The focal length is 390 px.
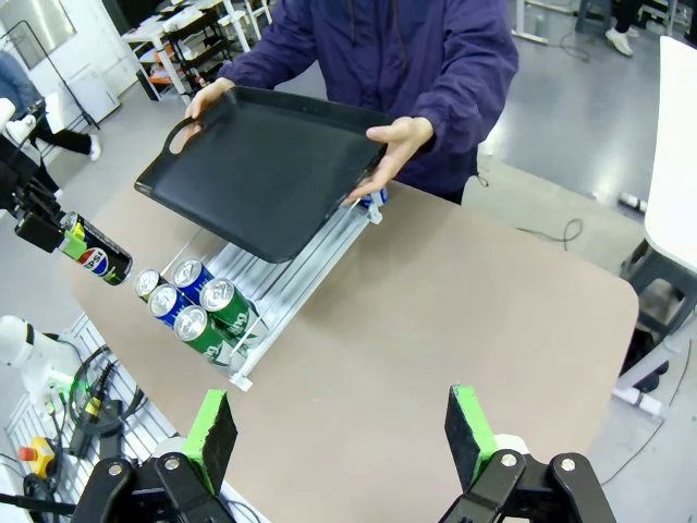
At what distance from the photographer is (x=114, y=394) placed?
789 mm

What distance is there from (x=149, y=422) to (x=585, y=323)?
0.852 metres

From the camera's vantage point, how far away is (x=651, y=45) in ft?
7.883

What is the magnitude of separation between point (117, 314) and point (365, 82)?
677 mm

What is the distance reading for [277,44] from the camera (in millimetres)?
696

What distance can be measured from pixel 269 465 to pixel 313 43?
2.507 feet

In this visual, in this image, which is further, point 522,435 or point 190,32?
point 190,32

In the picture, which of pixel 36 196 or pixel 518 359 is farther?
pixel 518 359

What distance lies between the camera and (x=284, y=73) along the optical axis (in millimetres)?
740

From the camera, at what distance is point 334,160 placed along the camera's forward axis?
1.788ft

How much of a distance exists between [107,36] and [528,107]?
394.6 centimetres

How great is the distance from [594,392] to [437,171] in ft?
1.731

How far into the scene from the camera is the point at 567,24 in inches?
104.72

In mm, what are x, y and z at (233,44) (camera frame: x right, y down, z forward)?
(-1017, -1994, 2964)

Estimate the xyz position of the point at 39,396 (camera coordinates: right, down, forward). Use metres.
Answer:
(-0.758, 0.304, 0.719)

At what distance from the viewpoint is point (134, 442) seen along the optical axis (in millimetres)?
713

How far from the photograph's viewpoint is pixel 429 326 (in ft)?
1.890

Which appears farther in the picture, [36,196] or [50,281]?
[50,281]

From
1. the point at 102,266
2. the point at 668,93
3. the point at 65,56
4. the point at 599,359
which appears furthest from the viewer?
the point at 65,56

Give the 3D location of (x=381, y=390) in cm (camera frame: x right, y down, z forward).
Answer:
(4.5, 16.7, 53.9)

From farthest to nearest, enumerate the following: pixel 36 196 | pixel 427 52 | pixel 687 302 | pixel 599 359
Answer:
1. pixel 687 302
2. pixel 427 52
3. pixel 599 359
4. pixel 36 196

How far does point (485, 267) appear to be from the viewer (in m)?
0.607
